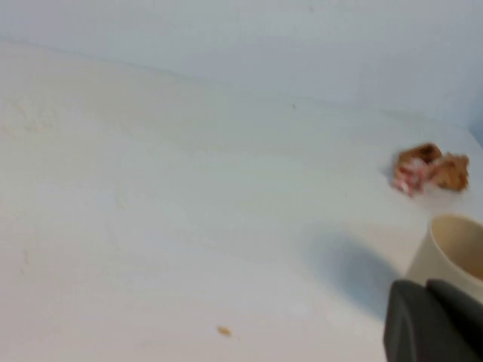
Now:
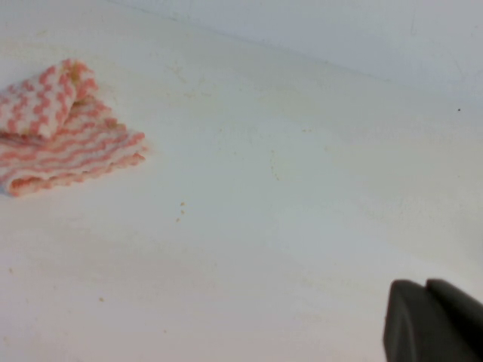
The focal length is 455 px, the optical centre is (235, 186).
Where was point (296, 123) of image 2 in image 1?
[147, 146]
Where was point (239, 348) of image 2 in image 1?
out of view
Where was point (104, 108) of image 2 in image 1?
out of view
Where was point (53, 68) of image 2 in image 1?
out of view
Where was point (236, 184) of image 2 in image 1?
[85, 217]
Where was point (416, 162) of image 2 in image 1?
[254, 170]
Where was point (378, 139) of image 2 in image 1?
[222, 152]
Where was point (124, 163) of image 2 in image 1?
out of view
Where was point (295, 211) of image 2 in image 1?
[141, 235]
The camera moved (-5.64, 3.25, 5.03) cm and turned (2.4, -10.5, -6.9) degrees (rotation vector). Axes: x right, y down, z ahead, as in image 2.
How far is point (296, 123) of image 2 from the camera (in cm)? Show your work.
Match in image 1: (147, 146)
Lens distortion: small
Corrected for the turn = (147, 146) rotated by (-2.4, 10.5, 6.9) degrees = (236, 161)
Disparity in x = 236 - 296 = -60 px
Pixels from centre = 236 - 235 = 1 px
Depth = (focal length * move right - pixels from centre * move ahead) / disparity = (455 * (-5.64) - 1 * 5.03) / (-60) = (-2566.2 - 5.03) / (-60) = -2571.23 / (-60) = 42.9 cm
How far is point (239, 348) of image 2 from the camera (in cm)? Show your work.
Match in image 1: out of view, so can't triangulate
Depth ≈ 24.4 cm
